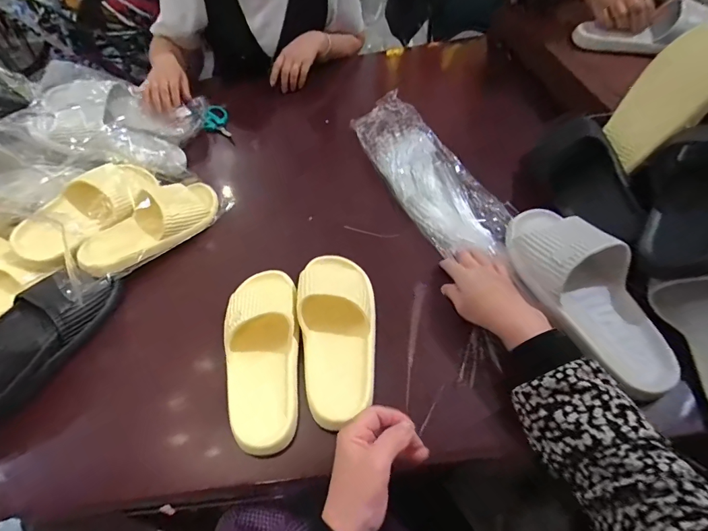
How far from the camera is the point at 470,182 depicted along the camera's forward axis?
708mm

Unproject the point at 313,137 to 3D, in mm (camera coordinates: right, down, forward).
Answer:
(-113, -342, 1064)

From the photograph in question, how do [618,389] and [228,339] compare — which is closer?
[618,389]

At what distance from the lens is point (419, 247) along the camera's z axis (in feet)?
2.131

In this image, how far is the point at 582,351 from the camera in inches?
20.03

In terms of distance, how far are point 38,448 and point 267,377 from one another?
0.328 m

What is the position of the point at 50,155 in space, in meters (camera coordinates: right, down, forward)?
(-0.552, -0.200, 0.669)

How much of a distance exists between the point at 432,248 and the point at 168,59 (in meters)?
0.699

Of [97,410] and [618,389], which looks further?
[97,410]

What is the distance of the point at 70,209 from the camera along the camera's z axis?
2.039ft

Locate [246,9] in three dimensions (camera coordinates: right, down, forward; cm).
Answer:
(-25.2, -59.6, 91.0)

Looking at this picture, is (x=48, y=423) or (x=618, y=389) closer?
(x=618, y=389)

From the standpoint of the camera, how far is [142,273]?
25.27 inches

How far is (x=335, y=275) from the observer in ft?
1.897

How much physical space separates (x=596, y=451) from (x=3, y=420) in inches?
27.09

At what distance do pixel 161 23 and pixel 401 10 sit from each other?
1084 mm

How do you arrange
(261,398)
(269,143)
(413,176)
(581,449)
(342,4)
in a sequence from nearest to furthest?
(581,449)
(261,398)
(413,176)
(342,4)
(269,143)

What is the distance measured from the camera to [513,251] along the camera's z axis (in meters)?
0.591

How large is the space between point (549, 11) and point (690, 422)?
0.820m

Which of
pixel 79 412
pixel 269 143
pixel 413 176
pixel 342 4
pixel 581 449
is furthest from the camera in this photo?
pixel 269 143

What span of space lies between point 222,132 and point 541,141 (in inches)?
25.13

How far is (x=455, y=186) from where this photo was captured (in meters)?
0.685

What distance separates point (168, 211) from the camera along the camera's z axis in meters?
0.644
